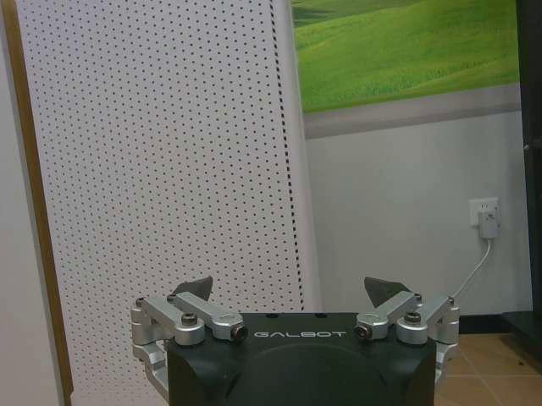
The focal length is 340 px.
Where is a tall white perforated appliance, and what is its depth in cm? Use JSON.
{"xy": [166, 109], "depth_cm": 63.6}
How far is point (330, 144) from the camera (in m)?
1.105
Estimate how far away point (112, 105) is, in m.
0.654
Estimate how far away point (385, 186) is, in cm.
108.7
